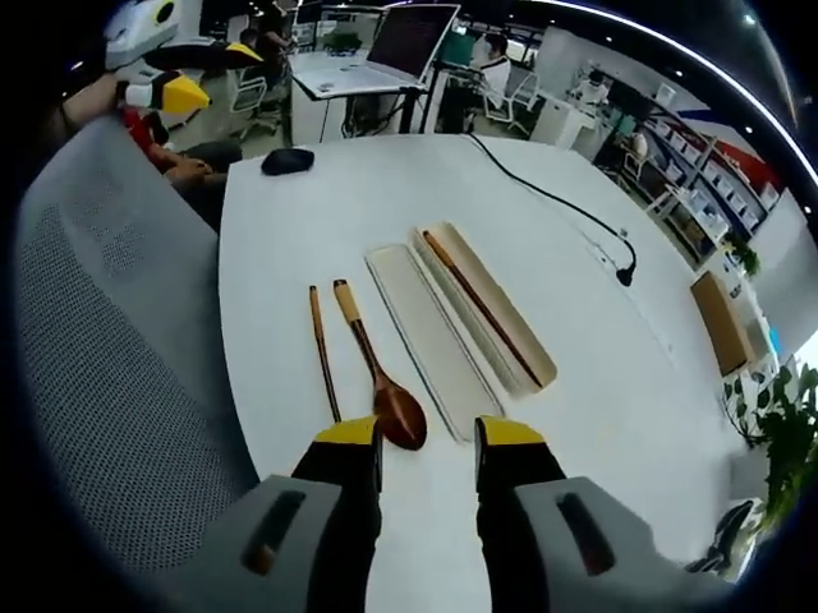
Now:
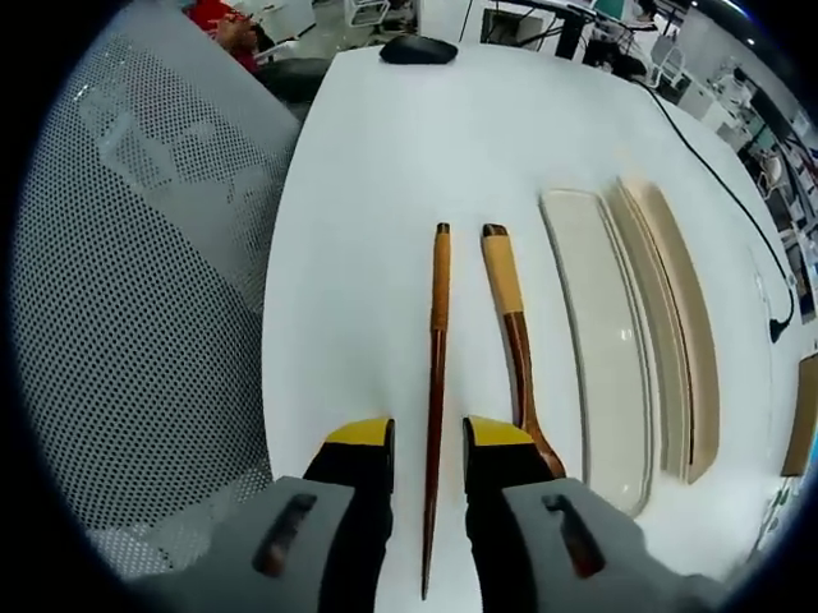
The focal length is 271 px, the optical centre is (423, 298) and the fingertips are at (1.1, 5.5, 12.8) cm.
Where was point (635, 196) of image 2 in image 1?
[432, 235]
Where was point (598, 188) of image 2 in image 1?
[407, 238]
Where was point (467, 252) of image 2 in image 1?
[327, 298]
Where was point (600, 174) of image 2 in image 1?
[408, 227]
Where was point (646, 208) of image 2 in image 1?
[441, 240]
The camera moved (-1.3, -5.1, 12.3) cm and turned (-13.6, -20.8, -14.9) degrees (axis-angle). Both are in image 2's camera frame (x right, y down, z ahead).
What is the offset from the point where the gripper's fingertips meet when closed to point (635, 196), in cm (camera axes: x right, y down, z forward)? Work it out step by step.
Match in image 1: (432, 235)
Lens distortion: too large to triangulate
Estimated depth ≈ 15.6 cm
Right of the camera ≈ 17.1 cm
Down from the camera ≈ -8.3 cm
Offset = (right, down, depth) − fingertips = (17.1, -8.3, 15.6) − (1.1, 5.5, 12.8) = (16.0, -13.8, 2.8) cm
Between the fingers? no
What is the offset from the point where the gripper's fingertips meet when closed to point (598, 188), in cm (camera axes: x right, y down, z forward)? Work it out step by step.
Match in image 1: (407, 238)
Lens distortion: too large to triangulate
Estimated depth ≈ 17.4 cm
Right of the camera ≈ 14.4 cm
Down from the camera ≈ -9.1 cm
Offset = (right, down, depth) − fingertips = (14.4, -9.1, 17.4) − (1.1, 5.5, 12.8) = (13.3, -14.6, 4.6) cm
Between the fingers? no
